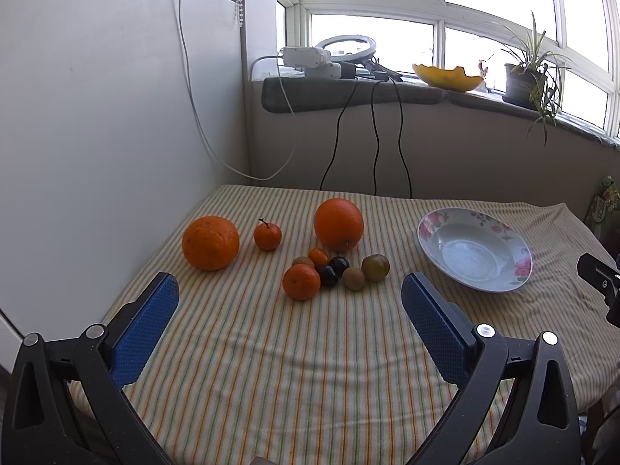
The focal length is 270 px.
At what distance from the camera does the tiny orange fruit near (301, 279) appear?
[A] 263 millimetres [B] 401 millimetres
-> A
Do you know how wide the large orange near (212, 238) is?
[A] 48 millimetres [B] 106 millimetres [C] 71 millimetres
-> C
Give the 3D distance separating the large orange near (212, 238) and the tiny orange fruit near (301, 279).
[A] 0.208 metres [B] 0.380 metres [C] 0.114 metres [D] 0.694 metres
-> C
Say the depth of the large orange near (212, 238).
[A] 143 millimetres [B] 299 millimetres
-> B
